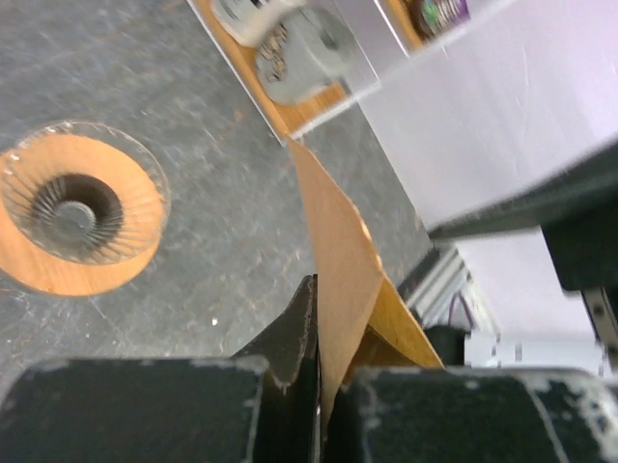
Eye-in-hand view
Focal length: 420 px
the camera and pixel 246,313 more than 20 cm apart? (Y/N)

Y

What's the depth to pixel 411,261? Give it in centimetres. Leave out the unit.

76

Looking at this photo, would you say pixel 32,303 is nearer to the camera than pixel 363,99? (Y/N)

Y

